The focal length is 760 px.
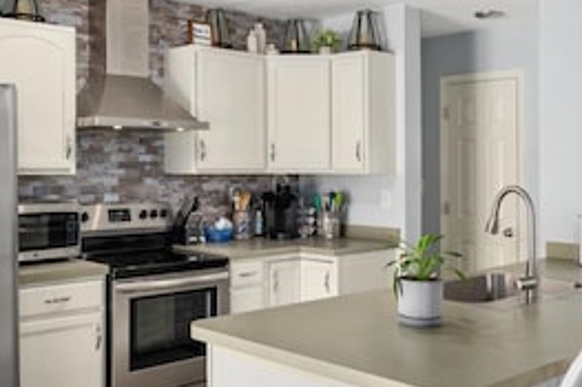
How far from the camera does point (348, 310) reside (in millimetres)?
2475

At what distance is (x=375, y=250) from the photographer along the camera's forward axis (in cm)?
470

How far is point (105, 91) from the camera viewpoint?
4.11 metres

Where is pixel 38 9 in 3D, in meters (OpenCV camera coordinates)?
(-1.34, -0.97, 3.97)

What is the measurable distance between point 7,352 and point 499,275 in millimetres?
2087

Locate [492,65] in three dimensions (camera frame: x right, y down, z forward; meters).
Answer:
(1.48, -0.95, 5.64)

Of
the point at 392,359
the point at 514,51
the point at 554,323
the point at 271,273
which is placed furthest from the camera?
the point at 514,51

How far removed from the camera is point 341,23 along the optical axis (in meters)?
5.22

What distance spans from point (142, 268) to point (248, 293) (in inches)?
30.2

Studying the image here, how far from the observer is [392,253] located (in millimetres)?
4849

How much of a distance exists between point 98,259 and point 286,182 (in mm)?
1744

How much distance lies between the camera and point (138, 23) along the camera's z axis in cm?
432

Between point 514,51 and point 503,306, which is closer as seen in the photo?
point 503,306

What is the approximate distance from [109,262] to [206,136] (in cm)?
102

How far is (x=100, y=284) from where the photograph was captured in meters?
3.68

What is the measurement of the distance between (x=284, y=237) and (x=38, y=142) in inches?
76.6

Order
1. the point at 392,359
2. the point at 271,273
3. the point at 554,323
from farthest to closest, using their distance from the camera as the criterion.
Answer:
the point at 271,273, the point at 554,323, the point at 392,359

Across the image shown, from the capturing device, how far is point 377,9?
5.00 metres

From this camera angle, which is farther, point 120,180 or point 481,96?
point 481,96

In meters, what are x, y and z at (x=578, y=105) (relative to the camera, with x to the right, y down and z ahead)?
(1.48, -0.46, 3.96)

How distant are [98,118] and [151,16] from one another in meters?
0.96

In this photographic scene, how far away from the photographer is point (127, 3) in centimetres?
426

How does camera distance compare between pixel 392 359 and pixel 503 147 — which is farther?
pixel 503 147
